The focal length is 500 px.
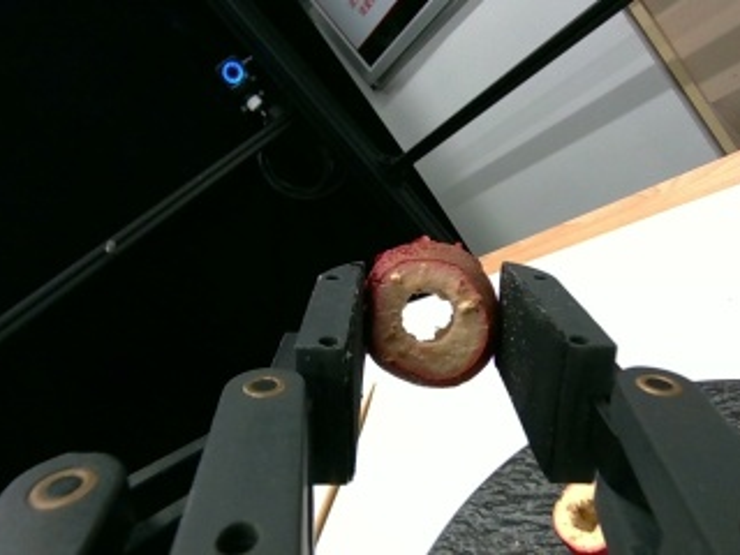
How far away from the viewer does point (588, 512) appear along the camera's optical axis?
179 millimetres

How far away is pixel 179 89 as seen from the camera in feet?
4.257

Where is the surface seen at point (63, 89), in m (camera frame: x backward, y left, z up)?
(-1.154, 0.686, 0.424)

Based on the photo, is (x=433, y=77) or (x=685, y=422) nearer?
(x=685, y=422)

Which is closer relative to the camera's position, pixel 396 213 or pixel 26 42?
pixel 26 42

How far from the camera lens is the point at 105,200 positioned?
1.155 m

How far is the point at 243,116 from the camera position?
1376mm

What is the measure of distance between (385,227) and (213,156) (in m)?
0.518

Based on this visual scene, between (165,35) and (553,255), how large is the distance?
1248 millimetres

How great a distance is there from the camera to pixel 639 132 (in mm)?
1262

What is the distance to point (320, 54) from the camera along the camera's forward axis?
1.362 meters

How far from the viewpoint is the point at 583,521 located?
178mm

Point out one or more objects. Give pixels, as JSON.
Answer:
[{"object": "cored red fruit ring", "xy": [431, 324]}]

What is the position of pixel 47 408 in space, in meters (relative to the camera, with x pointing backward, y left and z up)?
(-1.047, 0.653, -0.265)

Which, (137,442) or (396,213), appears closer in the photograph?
(137,442)

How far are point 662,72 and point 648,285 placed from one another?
3.717 feet

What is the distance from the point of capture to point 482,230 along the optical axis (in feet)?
5.508

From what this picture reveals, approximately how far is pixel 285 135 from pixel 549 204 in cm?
80.3
